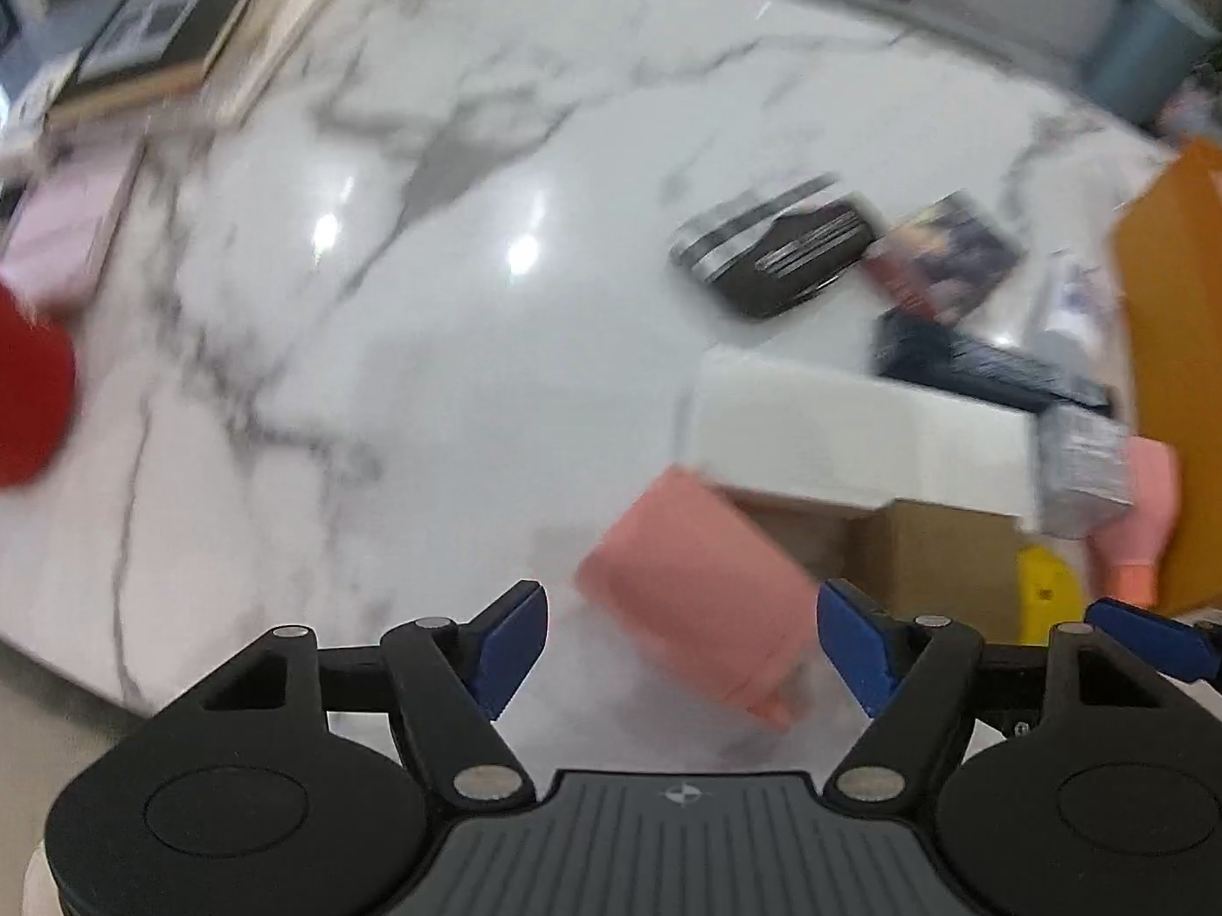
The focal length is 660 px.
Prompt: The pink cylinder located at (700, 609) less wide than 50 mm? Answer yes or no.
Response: no

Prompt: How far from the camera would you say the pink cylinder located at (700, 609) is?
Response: About 7.6 in.

